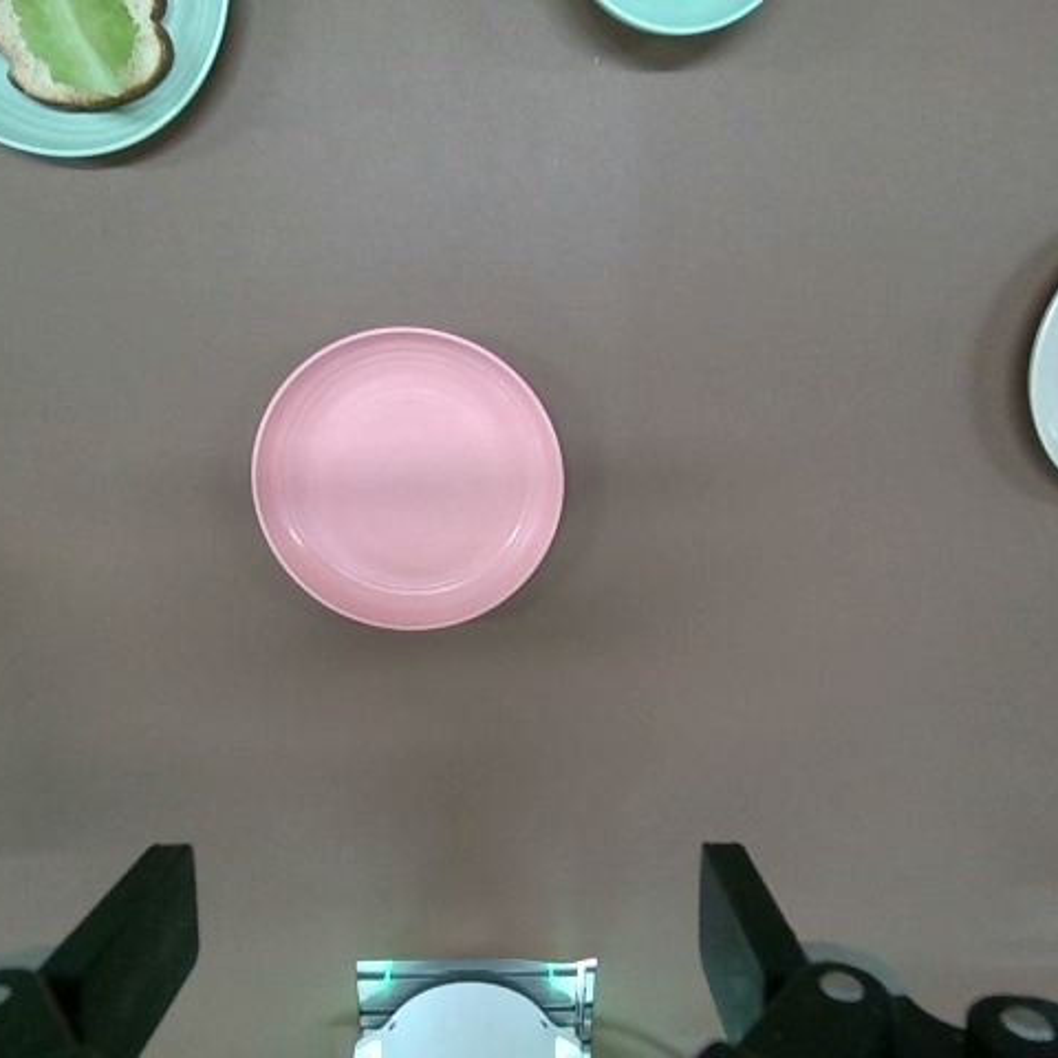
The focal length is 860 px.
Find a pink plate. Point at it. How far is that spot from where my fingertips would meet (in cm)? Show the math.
Where the fingertips would meet: at (451, 861), depth ≈ 16.4 cm
Pink plate: at (408, 481), depth ≈ 56.8 cm
Forward = object depth − fingertip depth = 56.8 − 16.4 = 40.4 cm
Right of the fingertips ≈ -5.3 cm
Down from the fingertips ≈ -10.0 cm
Total distance = √(forward² + right² + down²) = √(40.4² + (-5.3)² + (-10.0)²) = 42.0 cm
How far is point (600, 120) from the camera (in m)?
0.507
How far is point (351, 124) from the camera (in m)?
0.504
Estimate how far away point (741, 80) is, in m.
0.503
